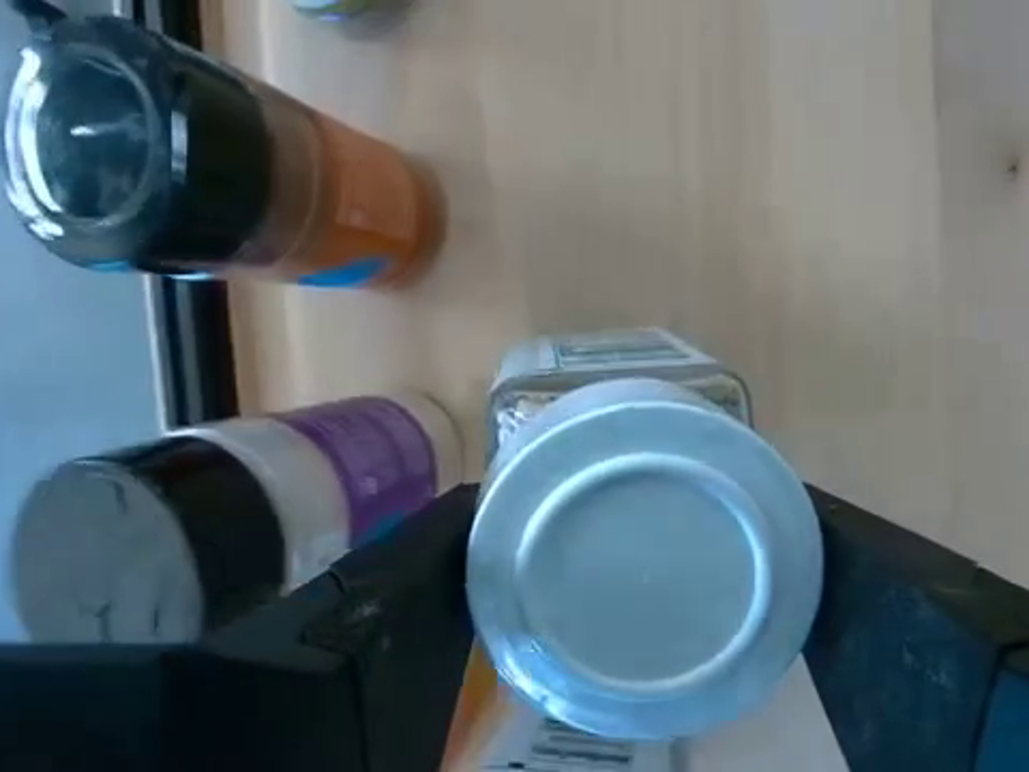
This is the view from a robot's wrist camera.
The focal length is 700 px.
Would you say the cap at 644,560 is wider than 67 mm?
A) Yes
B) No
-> B) No
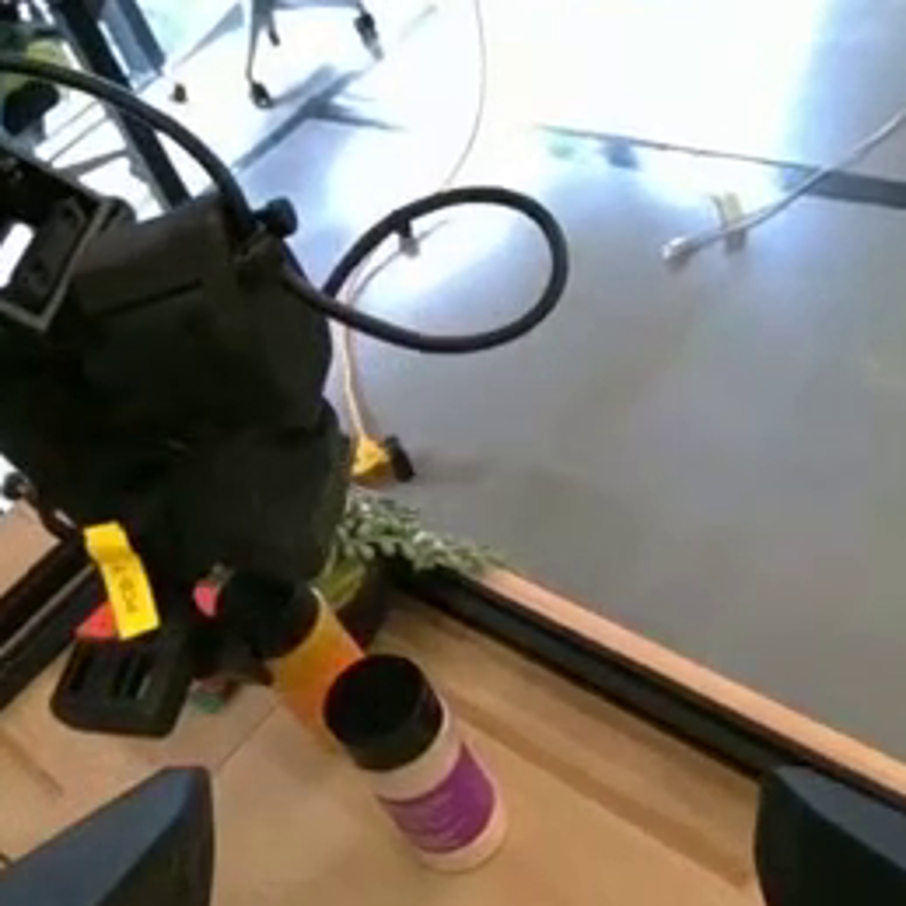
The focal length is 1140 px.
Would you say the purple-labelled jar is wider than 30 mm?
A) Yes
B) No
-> A) Yes
